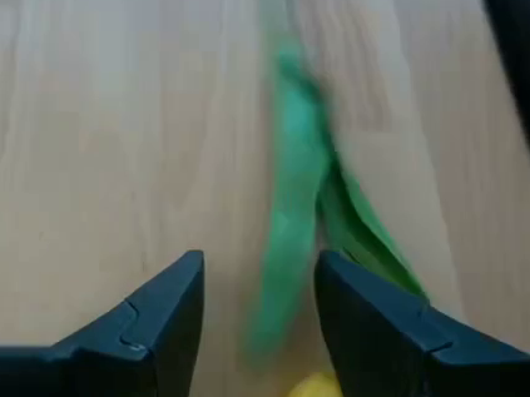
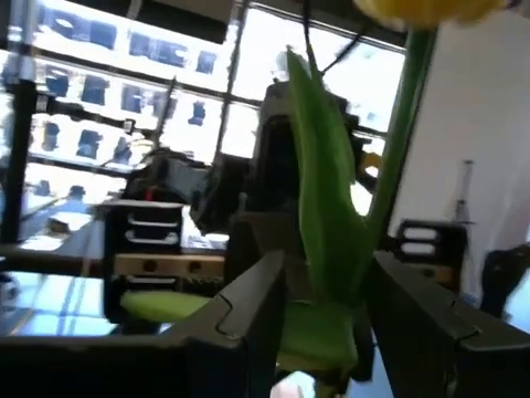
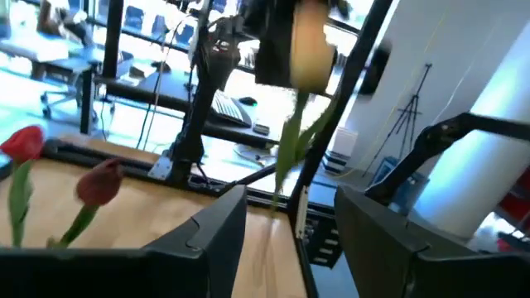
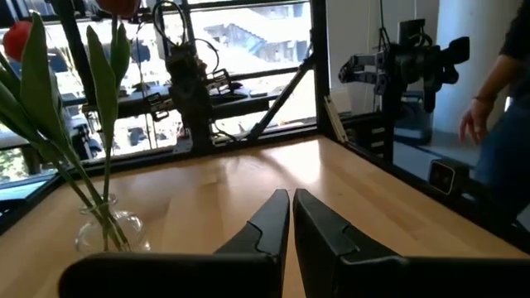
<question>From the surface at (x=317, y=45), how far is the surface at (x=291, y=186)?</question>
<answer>~41.9 cm</answer>
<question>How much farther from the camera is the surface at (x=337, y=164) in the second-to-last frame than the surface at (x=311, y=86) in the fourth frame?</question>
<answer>300.3 cm</answer>
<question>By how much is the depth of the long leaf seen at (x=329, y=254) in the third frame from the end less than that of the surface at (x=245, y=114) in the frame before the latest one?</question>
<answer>127.8 cm</answer>
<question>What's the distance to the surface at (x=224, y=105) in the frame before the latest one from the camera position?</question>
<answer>~136.2 cm</answer>
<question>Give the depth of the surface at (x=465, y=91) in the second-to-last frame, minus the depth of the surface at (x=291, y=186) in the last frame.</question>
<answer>272.5 cm</answer>
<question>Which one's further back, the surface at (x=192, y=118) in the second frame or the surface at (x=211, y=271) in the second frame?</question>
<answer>The surface at (x=192, y=118) in the second frame</answer>
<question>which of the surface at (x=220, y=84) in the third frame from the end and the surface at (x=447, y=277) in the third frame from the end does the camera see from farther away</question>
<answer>The surface at (x=220, y=84) in the third frame from the end</answer>
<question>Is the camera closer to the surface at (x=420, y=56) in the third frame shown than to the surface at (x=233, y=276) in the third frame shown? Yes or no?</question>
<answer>No</answer>
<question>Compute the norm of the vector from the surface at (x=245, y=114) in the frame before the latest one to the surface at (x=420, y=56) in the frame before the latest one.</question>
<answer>~286.8 cm</answer>
